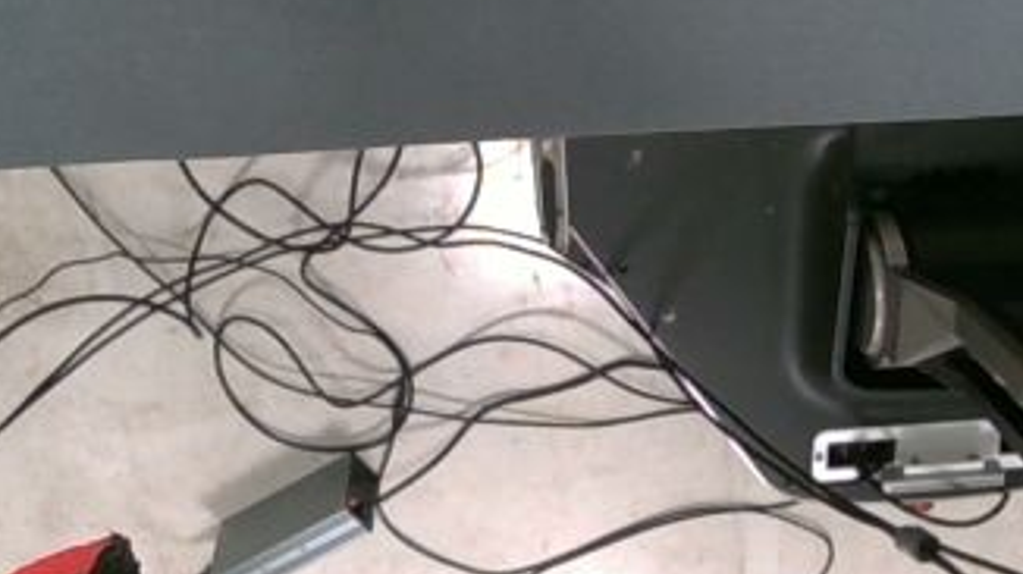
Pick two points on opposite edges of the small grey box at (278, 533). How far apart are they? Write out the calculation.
Physical size ~ 21.3 cm
Endpoints: (212, 569), (375, 482)
Apparent size = sqrt((375 - 212)**2 + (569 - 482)**2) = 185 px
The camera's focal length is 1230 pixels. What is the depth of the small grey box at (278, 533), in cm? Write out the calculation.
Depth = focal length * physical size / apparent size = 1230 * 21.3 / 185 = 141.6 cm
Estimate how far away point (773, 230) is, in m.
0.916
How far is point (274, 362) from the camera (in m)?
1.328
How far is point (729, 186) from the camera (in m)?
0.897
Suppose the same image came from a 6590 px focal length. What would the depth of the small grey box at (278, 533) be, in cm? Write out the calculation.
Depth = focal length * physical size / apparent size = 6590 * 21.3 / 185 = 758.7 cm
